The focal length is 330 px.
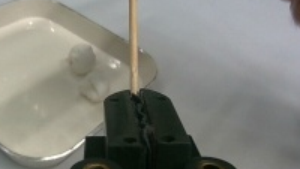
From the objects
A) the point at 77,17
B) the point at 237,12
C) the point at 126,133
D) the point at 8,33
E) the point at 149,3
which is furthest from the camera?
the point at 237,12

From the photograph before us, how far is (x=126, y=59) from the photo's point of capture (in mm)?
289

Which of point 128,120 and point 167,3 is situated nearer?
point 128,120

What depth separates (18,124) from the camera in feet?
0.686

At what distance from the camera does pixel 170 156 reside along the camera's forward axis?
79 mm

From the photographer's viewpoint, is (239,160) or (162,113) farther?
(239,160)

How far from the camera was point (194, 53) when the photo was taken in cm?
34.1

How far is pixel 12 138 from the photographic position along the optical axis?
0.199m

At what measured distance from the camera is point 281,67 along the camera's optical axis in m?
0.365

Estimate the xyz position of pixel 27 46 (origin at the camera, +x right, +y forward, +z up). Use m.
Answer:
(-0.106, 0.273, 0.033)

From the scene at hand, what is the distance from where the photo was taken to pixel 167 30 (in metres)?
0.361

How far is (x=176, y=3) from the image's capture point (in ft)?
1.361

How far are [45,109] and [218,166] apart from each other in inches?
6.89

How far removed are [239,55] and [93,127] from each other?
0.197m

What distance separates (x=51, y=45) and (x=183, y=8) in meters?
0.189

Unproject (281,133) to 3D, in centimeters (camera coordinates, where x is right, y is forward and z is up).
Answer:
(10.7, 28.3, -4.1)

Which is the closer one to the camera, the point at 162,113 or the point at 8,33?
the point at 162,113

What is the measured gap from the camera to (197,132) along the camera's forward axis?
0.838ft

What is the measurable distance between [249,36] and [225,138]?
0.590ft

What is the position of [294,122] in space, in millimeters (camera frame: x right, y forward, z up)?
(124, 300, -33)

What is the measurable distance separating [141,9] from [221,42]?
9.6 cm

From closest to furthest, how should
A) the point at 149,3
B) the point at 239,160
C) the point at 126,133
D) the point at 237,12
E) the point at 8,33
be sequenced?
the point at 126,133, the point at 239,160, the point at 8,33, the point at 149,3, the point at 237,12

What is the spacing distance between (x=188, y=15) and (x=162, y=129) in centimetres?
33.1
